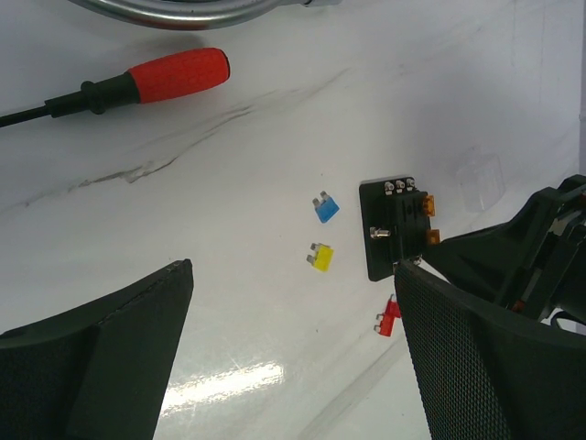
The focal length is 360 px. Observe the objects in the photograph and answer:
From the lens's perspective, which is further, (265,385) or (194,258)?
(265,385)

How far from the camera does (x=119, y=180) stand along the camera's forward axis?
197 millimetres

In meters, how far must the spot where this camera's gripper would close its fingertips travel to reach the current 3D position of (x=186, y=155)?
0.107

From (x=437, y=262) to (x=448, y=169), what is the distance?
0.410 feet

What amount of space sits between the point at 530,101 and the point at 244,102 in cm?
45.7

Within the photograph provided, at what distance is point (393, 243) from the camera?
304 millimetres

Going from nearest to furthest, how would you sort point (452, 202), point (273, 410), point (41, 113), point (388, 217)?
point (41, 113) < point (273, 410) < point (388, 217) < point (452, 202)

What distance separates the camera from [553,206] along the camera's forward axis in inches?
8.27

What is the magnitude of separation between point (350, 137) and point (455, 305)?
0.224 meters

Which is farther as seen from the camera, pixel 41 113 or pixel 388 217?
pixel 388 217

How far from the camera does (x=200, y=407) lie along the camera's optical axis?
0.226m

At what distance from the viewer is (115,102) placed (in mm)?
184

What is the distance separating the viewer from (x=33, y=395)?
0.064 metres

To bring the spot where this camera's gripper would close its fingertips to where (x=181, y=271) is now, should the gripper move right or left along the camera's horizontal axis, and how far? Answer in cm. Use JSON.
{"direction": "left", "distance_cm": 3.7}

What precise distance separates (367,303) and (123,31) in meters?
0.264

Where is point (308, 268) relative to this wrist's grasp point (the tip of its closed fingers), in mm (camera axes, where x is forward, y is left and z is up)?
(123, -18, -17)

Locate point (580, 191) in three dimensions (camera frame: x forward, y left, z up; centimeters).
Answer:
(22.3, -18.0, 1.9)

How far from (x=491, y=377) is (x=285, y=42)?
25.0cm

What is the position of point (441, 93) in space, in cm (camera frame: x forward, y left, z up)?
(37.1, -15.5, 13.3)

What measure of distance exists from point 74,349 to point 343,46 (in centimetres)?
28.9

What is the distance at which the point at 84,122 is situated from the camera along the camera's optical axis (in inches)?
7.34

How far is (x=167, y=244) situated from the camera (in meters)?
0.212

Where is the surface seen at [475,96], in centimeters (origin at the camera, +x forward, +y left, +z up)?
(41.1, -21.2, 14.4)

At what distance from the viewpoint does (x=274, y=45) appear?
0.253m

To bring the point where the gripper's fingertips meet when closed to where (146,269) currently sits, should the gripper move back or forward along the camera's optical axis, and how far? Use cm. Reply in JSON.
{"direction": "forward", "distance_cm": 5.6}

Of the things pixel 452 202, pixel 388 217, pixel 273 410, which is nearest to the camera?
pixel 273 410

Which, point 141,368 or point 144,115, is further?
point 144,115
